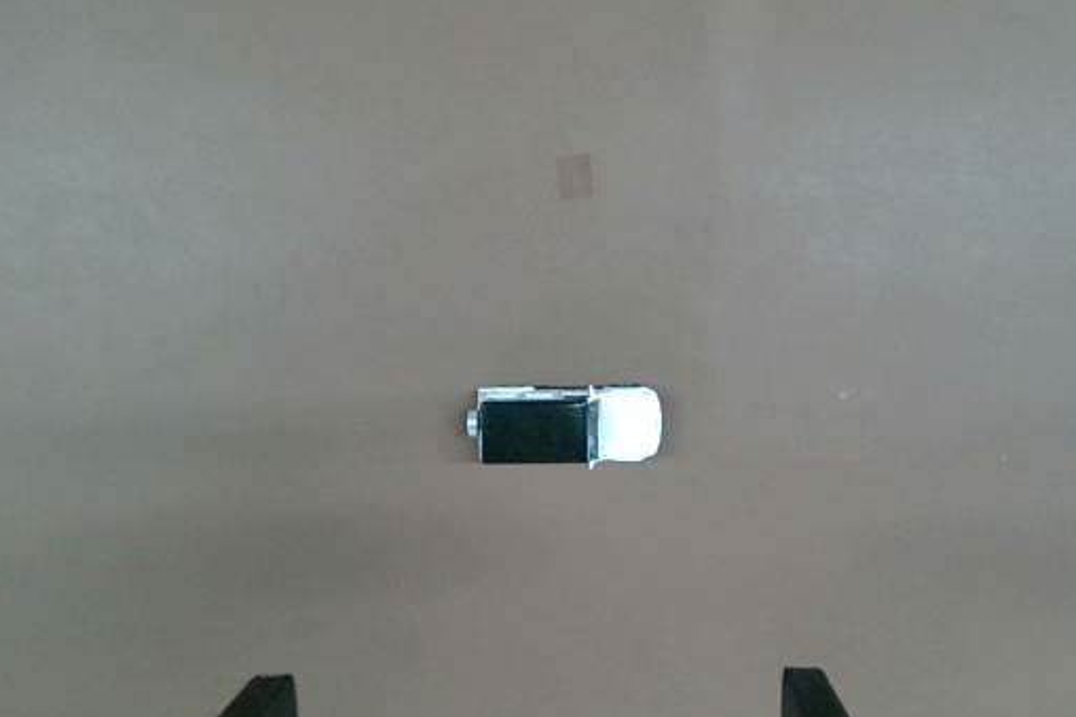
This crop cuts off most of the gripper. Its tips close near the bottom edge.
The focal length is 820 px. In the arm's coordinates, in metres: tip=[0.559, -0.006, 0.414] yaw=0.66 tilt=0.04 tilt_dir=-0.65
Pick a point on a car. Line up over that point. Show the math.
Car: pixel (592, 426)
Where the gripper would land: (576, 400)
Offset right in the image ~ 0.012 m
Offset up in the image ~ -0.018 m
Image right, in the arm's axes = (cos(yaw), sin(yaw)) = (cos(0.66), sin(0.66)) = (0.790, 0.613)
Image up, in the arm's axes = (-sin(yaw), cos(yaw)) = (-0.613, 0.790)
Move = offset right * image right + offset up * image up = 0.012 * (0.790, 0.613) + (-0.018) * (-0.613, 0.790) = (0.021, -0.007) m
Target = tip + move = (0.559, -0.006) + (0.021, -0.007) = (0.580, -0.013) m
Length of the move = sqrt(0.021**2 + (-0.007)**2) = 0.022 m
Already lined up (within 0.02 m)? 0.022 >= 0.02, so no
